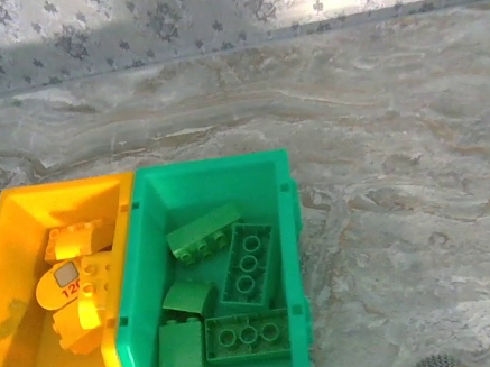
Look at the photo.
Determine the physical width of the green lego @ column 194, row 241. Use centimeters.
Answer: Looks like 3.4 centimeters.
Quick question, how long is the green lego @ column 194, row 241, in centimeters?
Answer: It comes to about 6.2 centimeters.
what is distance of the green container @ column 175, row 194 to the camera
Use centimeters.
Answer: Its depth is about 35.5 centimeters.
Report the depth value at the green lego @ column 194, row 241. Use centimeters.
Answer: About 35.4 centimeters.
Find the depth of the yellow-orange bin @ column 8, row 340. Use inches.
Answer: 13.4 inches, roughly.
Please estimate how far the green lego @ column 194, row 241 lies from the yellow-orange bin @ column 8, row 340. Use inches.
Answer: roughly 6.5 inches
